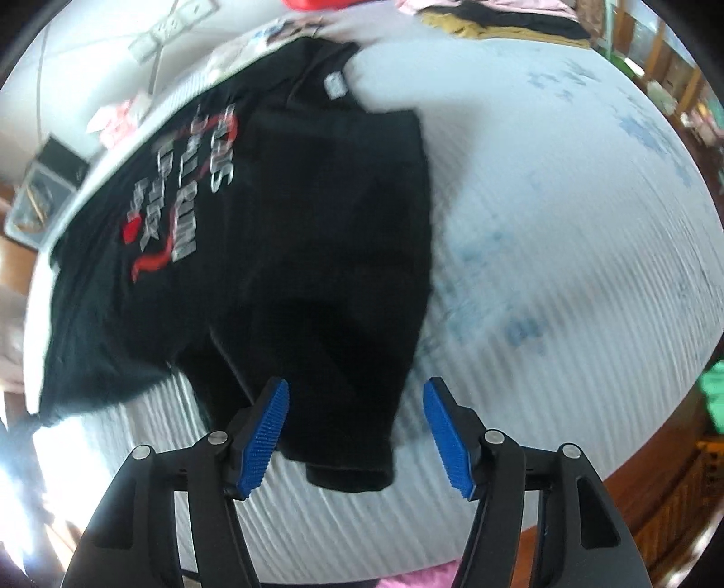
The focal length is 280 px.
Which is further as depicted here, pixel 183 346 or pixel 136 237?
pixel 136 237

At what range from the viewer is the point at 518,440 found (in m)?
0.12

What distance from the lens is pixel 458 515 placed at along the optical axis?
0.381 ft

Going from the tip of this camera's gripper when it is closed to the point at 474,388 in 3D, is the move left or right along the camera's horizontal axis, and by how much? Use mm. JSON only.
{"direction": "right", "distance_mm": 59}

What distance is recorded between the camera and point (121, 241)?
0.735ft

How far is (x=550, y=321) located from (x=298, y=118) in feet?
0.79

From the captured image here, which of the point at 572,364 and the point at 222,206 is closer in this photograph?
the point at 572,364

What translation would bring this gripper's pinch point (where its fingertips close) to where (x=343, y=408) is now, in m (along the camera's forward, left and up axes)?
(0.008, 0.009, -0.015)

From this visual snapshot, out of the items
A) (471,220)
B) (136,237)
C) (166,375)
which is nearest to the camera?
(471,220)

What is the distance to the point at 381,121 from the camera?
17.8cm

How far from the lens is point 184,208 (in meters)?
0.20

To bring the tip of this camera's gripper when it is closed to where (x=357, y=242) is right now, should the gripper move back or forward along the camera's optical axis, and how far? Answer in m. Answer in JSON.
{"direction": "forward", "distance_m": 0.028}

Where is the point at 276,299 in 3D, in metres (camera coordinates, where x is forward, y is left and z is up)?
(0.158, 0.047, 0.005)

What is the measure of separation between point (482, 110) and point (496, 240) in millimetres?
126

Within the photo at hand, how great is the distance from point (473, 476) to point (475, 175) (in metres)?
0.17

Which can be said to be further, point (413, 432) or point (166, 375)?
point (166, 375)

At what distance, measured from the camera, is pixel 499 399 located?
0.418ft

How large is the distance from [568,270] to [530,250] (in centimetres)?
2.8

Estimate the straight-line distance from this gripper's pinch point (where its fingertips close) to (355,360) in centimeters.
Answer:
1.8

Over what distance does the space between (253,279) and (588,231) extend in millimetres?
221

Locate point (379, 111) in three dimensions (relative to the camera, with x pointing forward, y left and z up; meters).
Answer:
(0.188, -0.018, 0.161)

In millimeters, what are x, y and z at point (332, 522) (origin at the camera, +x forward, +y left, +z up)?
(129, 15, -126)

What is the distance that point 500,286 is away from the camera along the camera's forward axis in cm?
14.0

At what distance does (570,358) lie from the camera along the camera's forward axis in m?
0.12

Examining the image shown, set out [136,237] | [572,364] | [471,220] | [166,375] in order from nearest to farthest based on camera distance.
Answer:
[572,364]
[471,220]
[166,375]
[136,237]

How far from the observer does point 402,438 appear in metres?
0.13

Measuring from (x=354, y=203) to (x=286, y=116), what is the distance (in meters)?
0.13
